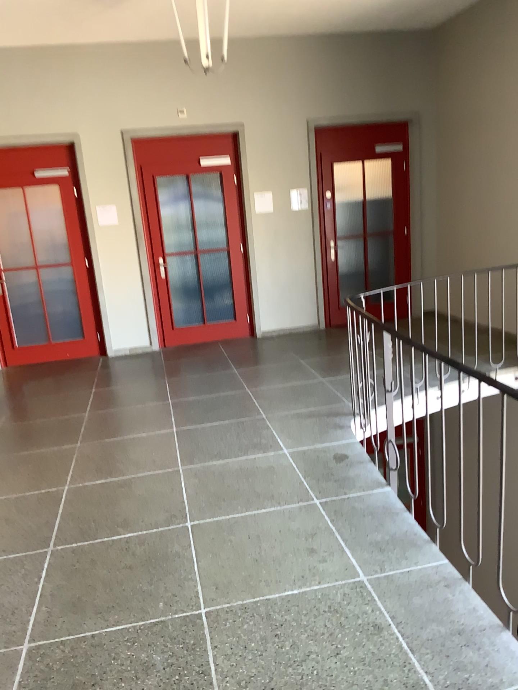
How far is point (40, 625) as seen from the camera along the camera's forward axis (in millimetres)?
2299

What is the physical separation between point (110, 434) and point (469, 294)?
314cm

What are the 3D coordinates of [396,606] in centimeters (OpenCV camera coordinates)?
(54, 106, 225)

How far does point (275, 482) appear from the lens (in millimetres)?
3361

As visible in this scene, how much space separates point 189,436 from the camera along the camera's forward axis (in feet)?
13.5

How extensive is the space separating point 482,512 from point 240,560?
109 cm

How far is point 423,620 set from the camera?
2.17 m

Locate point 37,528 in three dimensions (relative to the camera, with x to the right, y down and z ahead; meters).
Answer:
(-1.17, 1.01, 3.04)

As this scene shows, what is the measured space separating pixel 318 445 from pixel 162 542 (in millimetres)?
1375

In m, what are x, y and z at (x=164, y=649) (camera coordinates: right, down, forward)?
(-0.34, 1.15, 2.12)

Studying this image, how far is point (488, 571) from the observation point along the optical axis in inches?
87.0

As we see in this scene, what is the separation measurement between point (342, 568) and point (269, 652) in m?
0.56

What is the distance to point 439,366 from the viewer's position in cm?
250

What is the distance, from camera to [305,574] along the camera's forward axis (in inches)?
98.0

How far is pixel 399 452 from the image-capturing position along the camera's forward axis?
3033 mm

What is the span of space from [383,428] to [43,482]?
2.11 m

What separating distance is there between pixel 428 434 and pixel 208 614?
48.2 inches

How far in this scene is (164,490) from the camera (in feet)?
11.0
